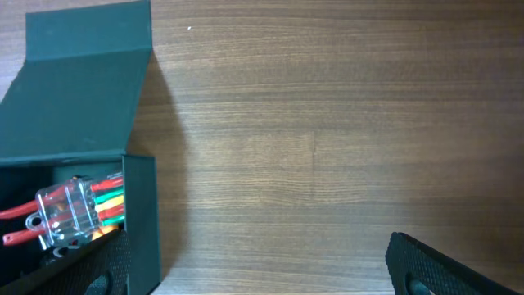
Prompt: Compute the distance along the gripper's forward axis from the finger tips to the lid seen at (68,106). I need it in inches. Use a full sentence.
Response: The lid seen at (68,106) lies ahead of the gripper tips, along the gripper axis, by 10.6 inches.

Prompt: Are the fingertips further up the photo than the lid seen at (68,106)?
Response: No.

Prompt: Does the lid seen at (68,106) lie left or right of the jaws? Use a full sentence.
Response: With respect to the fingers, the lid seen at (68,106) is located on the left.

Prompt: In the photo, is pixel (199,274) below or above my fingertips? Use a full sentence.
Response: In the photo, pixel (199,274) is below the fingertips.

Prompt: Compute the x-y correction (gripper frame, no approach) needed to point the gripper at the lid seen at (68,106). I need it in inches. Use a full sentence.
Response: To center the lid seen at (68,106) on the tool axis, the gripper moves 10.1 inches left and 1.0 inches down.

